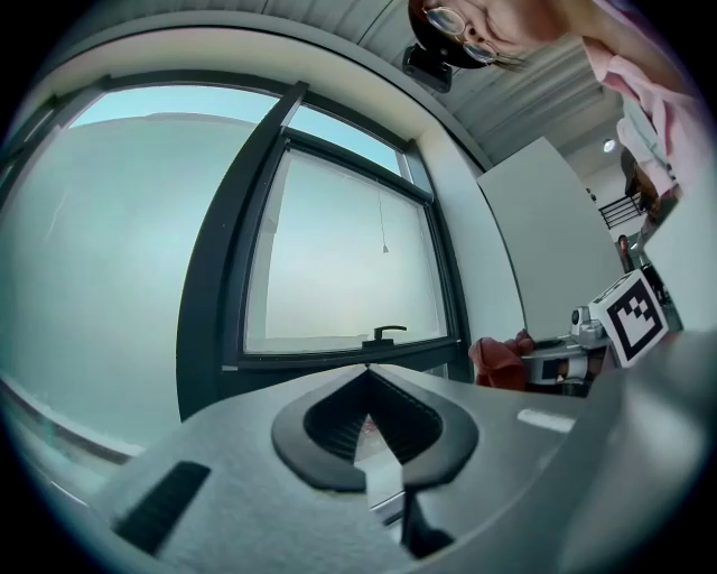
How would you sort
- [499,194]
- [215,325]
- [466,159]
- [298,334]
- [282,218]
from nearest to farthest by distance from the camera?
[215,325] → [298,334] → [282,218] → [499,194] → [466,159]

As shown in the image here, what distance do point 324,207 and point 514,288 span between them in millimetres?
834

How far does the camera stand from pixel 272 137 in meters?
0.432

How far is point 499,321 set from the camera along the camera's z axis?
1.965ft

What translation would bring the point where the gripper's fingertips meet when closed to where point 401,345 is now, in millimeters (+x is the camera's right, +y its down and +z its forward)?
(128, 160, 443)

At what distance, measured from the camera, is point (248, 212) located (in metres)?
0.362

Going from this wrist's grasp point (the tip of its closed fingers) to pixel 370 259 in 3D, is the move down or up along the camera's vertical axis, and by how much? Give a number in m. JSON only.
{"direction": "up", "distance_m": 0.147}

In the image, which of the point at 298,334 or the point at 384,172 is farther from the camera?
the point at 384,172

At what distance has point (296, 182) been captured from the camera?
571 mm

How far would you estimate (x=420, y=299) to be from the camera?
743 millimetres

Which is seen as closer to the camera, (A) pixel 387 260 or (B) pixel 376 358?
(B) pixel 376 358

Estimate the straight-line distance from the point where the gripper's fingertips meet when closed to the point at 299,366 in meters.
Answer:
0.320

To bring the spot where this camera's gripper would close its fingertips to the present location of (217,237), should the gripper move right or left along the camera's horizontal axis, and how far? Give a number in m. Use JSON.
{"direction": "left", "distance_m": 0.321}

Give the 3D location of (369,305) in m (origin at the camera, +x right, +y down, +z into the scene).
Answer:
(0.025, 0.077, 0.590)

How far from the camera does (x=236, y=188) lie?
0.341m

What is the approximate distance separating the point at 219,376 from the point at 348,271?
0.468m

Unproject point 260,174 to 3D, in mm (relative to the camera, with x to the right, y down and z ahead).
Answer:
(-295, -318, 401)

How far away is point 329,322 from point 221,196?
450mm

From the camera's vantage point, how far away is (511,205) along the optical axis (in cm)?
58.9

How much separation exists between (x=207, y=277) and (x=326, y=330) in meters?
0.333

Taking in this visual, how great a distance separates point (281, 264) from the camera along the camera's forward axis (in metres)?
0.472

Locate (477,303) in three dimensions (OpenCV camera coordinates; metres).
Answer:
(0.535, 0.091, 0.694)

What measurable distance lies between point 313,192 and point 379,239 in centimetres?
33.0

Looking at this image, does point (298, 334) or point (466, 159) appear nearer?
point (298, 334)

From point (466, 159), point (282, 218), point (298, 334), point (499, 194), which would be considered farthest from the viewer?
point (466, 159)

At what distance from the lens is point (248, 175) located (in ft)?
1.190

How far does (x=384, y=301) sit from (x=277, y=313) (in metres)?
0.376
